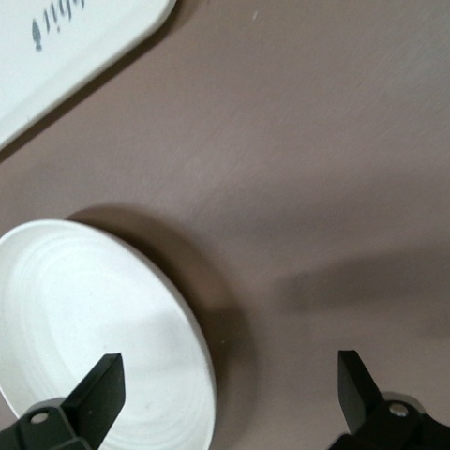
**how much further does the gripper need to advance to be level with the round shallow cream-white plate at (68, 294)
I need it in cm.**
9.7

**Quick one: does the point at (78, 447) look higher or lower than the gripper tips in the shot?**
lower

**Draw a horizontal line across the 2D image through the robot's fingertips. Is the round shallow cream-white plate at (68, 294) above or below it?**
above

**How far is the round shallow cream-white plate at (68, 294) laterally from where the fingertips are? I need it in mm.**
122 left

